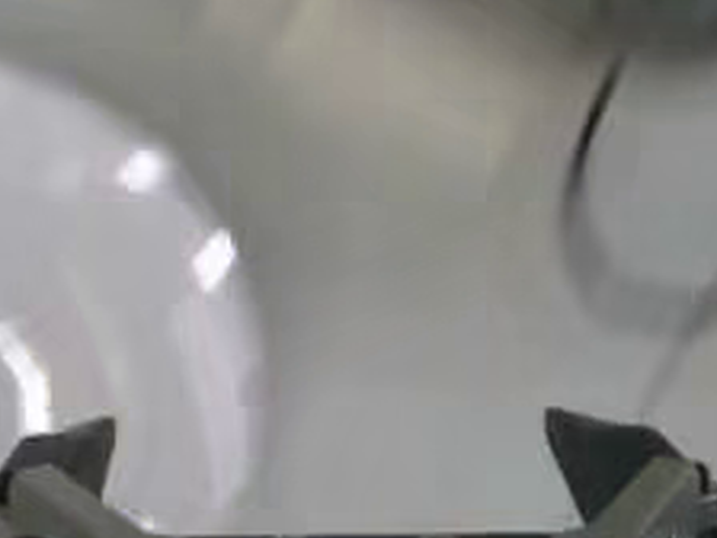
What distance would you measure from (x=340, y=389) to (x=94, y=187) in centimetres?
16.6

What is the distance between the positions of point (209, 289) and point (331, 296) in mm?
74

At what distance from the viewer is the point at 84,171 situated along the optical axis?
0.439 metres

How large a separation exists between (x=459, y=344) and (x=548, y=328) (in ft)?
0.178

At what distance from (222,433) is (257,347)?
4.4 cm

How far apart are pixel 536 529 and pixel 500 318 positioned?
128 mm

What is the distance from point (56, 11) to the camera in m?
0.436

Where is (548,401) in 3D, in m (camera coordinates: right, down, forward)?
(0.102, 0.071, 0.587)

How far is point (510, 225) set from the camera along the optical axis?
0.553 m

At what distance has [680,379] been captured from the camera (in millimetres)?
616

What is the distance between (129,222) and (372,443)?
0.180 meters

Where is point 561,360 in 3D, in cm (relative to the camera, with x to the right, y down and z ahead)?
(10.9, 4.8, 58.5)

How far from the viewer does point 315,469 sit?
0.538 m

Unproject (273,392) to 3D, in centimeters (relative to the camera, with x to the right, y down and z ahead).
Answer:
(-4.2, 5.9, 51.8)

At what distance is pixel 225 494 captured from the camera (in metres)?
0.497

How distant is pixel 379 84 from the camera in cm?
50.5

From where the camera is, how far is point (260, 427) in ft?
1.705

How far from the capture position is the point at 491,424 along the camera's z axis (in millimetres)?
576
